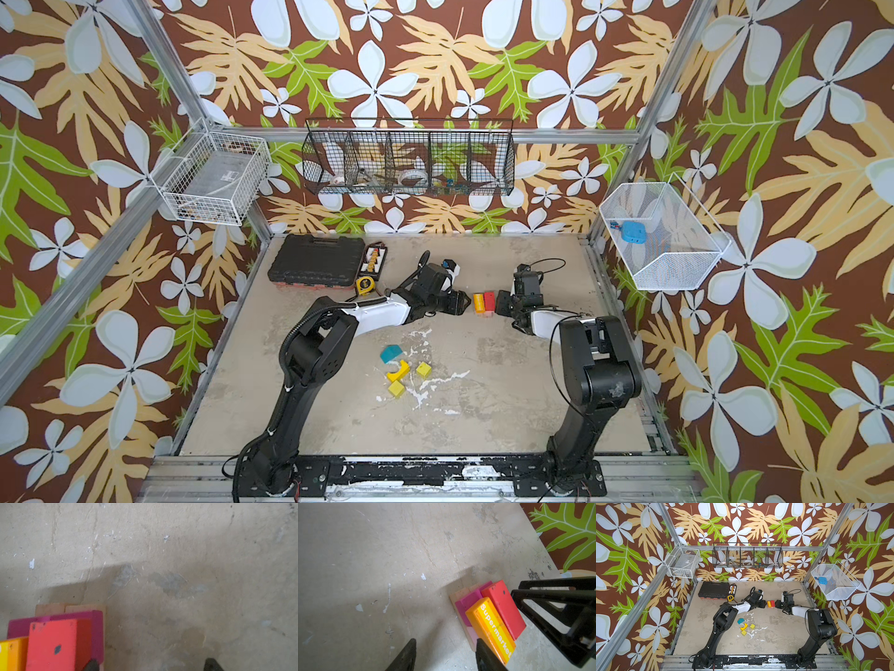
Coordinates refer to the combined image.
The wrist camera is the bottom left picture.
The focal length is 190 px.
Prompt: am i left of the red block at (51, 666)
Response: No

